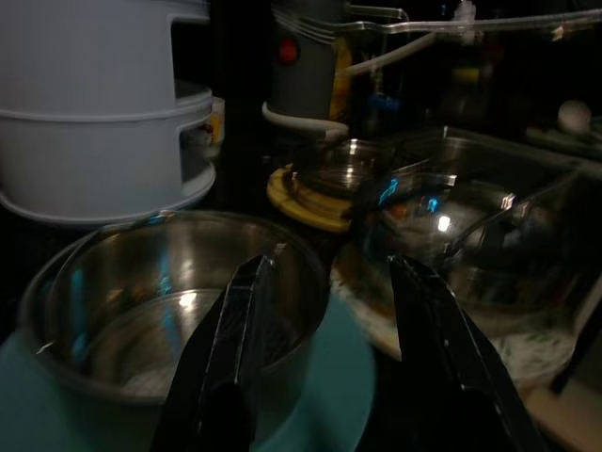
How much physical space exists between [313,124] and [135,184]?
1.191 feet

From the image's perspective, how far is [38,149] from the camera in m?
0.342

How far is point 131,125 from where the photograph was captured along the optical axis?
35.2cm

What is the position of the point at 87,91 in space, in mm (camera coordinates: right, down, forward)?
(-185, -113, 325)

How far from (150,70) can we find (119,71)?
0.086 feet

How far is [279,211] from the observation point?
444 millimetres

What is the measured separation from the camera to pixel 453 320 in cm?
7.7

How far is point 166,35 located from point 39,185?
0.187m

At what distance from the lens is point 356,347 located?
0.237 m

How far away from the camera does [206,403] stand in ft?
0.209

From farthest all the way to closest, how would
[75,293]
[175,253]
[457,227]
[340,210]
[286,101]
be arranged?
[286,101]
[340,210]
[457,227]
[175,253]
[75,293]

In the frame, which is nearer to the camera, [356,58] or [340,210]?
[340,210]

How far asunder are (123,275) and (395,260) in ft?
0.559

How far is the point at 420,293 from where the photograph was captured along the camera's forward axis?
8.5 centimetres

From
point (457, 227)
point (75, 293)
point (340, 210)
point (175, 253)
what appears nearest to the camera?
point (75, 293)

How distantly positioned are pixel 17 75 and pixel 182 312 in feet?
0.822

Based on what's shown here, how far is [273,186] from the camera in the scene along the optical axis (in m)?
0.469

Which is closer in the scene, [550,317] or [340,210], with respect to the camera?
[550,317]

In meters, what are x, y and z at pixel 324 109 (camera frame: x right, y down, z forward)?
(0.040, -0.210, 0.703)

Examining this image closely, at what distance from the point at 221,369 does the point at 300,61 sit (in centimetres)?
64.2

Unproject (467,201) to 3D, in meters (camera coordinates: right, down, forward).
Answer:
(0.143, -0.020, 0.328)

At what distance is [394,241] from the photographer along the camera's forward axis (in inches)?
10.53

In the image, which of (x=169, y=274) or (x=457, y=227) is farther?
(x=457, y=227)
